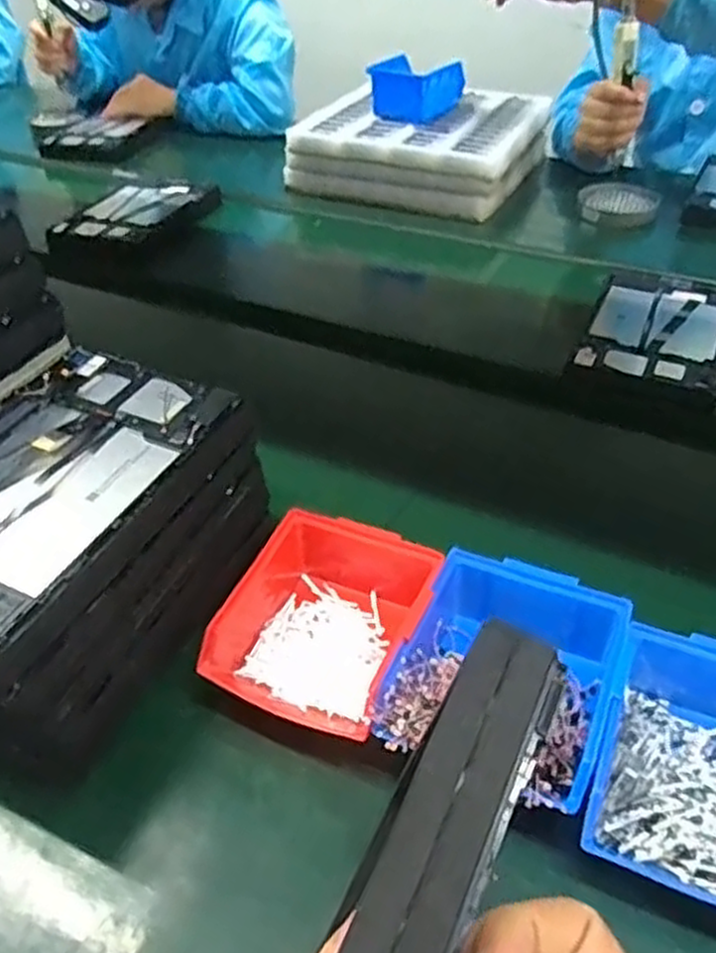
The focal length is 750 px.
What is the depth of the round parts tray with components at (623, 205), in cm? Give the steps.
Endpoints: (577, 199), (659, 208)
Real size ~ 12.3 cm
Apparent size = sqrt((659 - 577)**2 + (208 - 199)**2) = 82 px
Distance from the camera = focal length * real size / apparent size = 750 * 12.3 / 82 = 112.5 cm
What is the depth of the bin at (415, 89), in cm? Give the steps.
Endpoints: (370, 87), (464, 87)
Real size ~ 14.8 cm
Apparent size = 464 - 370 = 94 px
Distance from the camera = focal length * real size / apparent size = 750 * 14.8 / 94 = 118.1 cm
